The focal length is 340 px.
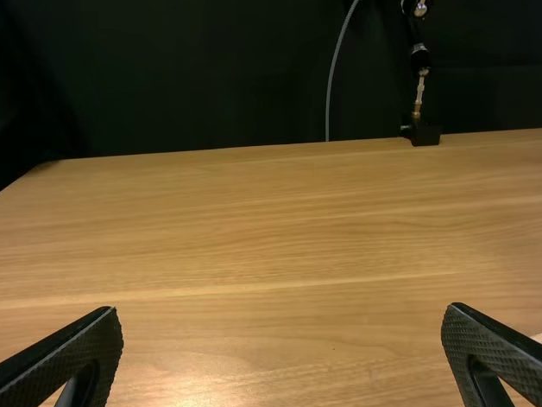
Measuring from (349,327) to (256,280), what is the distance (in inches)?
3.76

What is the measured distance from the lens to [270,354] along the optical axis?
24.9 cm

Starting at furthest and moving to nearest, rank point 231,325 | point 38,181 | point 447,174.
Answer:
point 38,181 → point 447,174 → point 231,325

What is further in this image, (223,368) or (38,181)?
(38,181)

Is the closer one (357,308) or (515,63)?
(357,308)

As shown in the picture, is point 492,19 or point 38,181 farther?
point 492,19

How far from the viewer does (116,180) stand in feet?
1.709

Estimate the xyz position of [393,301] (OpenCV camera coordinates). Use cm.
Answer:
(10.4, 8.3, 28.5)

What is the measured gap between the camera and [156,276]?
13.02 inches

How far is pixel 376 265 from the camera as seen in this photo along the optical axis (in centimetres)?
32.4

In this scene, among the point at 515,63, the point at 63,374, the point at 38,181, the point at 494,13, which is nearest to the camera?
the point at 63,374

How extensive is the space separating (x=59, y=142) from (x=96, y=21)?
0.247m

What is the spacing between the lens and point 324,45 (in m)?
0.618

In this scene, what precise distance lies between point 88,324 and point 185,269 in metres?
0.271

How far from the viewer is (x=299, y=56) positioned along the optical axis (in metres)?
0.625

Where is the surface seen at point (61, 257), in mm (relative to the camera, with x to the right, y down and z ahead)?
(-226, 59, 364)

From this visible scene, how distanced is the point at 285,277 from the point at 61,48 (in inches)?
23.48

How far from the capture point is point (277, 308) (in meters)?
0.287

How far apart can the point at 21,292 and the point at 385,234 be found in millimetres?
368

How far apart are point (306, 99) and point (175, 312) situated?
50.3 cm

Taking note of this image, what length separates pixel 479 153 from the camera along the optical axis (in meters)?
0.529

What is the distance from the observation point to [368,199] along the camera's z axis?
430 mm

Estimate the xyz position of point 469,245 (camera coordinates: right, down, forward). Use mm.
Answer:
(203, 43, 340)
